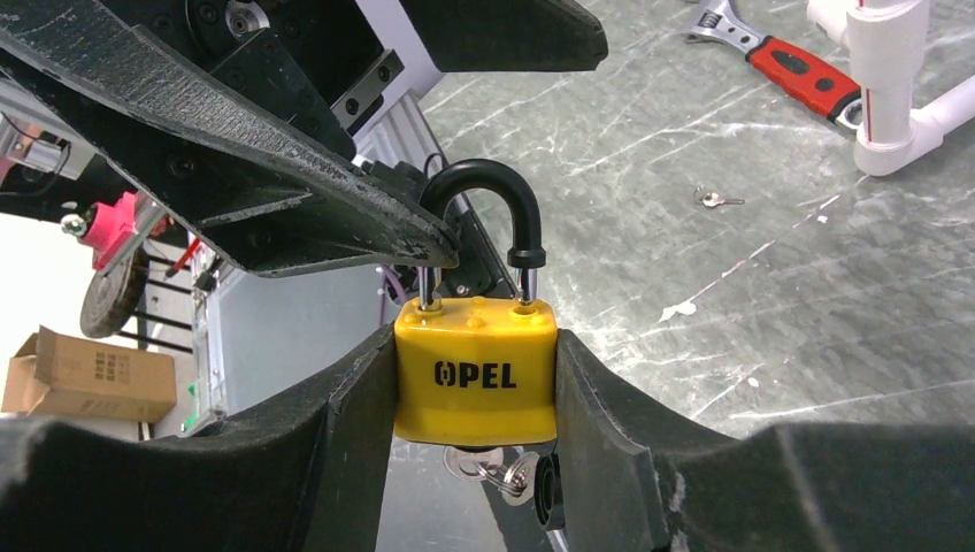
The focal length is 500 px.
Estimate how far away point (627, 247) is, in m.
0.48
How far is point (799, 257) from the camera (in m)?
0.40
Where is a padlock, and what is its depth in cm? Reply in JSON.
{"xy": [475, 342], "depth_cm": 12.7}
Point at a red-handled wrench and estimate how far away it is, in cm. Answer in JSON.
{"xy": [807, 77], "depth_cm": 42.7}
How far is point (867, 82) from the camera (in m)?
0.29
